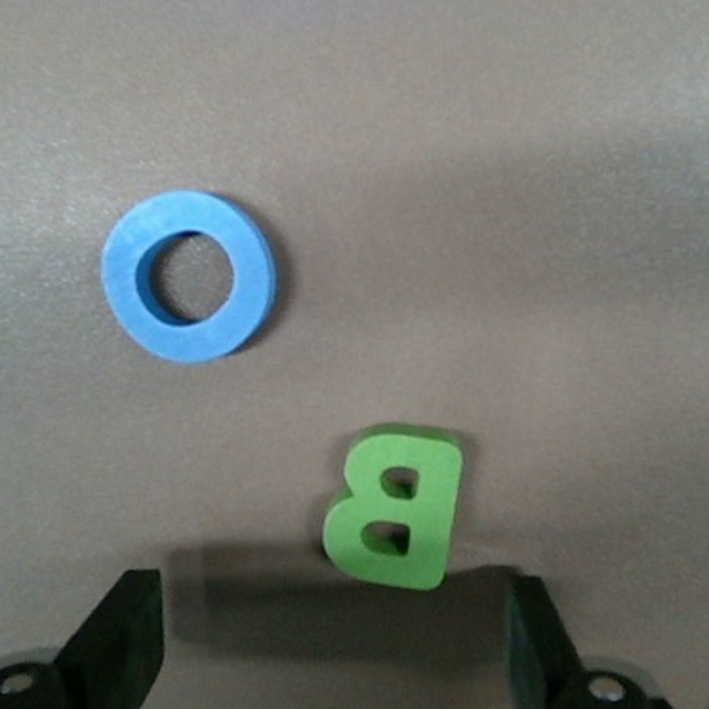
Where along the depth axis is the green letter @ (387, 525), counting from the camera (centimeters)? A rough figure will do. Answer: The green letter @ (387, 525) sits about 15 centimeters away.
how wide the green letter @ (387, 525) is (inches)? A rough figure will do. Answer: 1 inch or so.
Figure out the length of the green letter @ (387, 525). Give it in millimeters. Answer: Somewhere around 32 millimeters.
